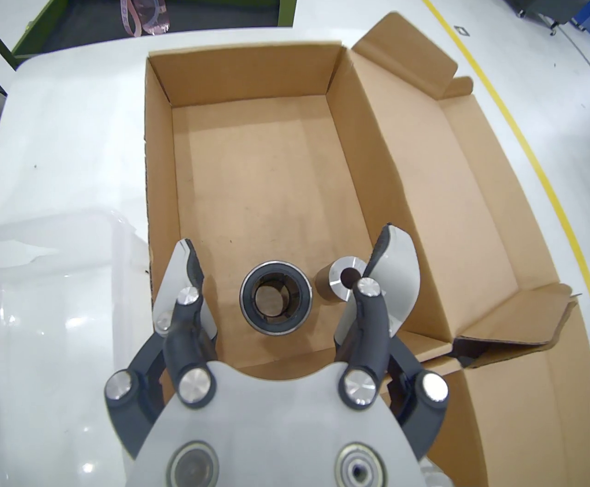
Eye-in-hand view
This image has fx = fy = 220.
Prompt: does the camera sit more than 7 cm from point (x=495, y=407)
Answer yes or no.
Response: Yes

Prompt: Looking at this photo, would you say the black-ringed sleeve @ (x=276, y=305) is nearer to the camera than the small metal cylinder @ (x=334, y=283)? Answer yes or no.
Response: No

Prompt: Report the point-to-point distance between point (x=285, y=343) and the small metal cylinder @ (x=334, y=283). Measure in centimetres.
Response: Approx. 8.3 cm

Prompt: Camera-wise, point (x=488, y=41) or point (x=267, y=351), which is closer?
Response: Point (x=267, y=351)

Prompt: How far back from the lens is point (x=230, y=215)? Measure in centimetres.
Response: Approx. 23.9 cm

Prompt: depth check: point (x=518, y=243) vs point (x=285, y=343), which is farther
Response: Point (x=518, y=243)

Prompt: If I drew a straight line from point (x=267, y=351) to the black-ringed sleeve @ (x=276, y=305), how long would it be? Measure in centimetres.
Response: Approx. 4.3 cm

